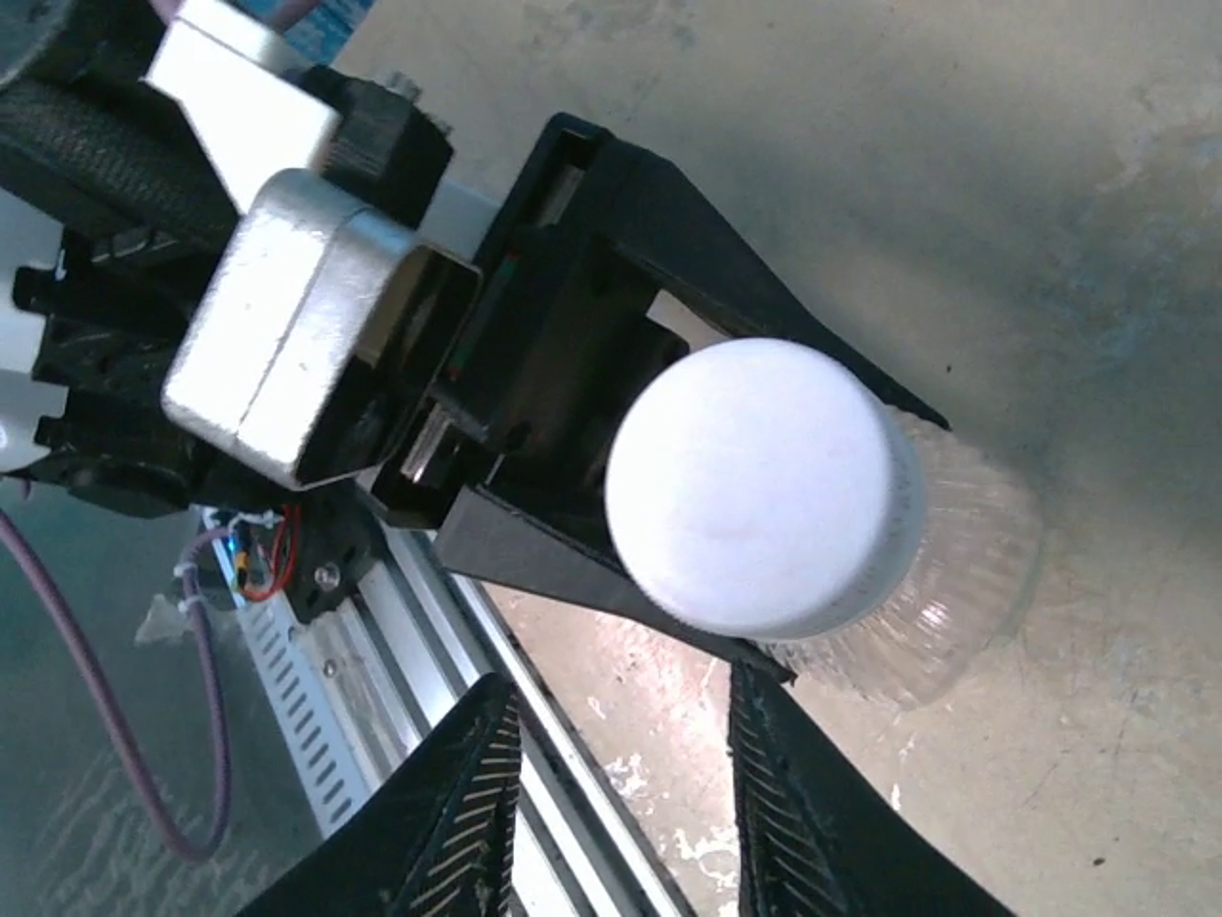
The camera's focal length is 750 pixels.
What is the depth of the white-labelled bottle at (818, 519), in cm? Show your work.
Real span ≈ 3.3 cm
Edges: (746, 638), (887, 408)
Apparent span = √((887 - 746)² + (638 - 408)²) = 270 px
Distance = focal length × real span / apparent span = 750 × 3.3 / 270 = 9.2 cm
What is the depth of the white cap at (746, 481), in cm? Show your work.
Real span ≈ 4.1 cm
Edges: (651, 386), (874, 609)
Apparent span = √((874 - 651)² + (609 - 386)²) = 315 px
Distance = focal length × real span / apparent span = 750 × 4.1 / 315 = 9.8 cm
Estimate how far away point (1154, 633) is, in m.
0.232
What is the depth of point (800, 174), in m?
0.334
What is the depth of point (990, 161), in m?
0.292
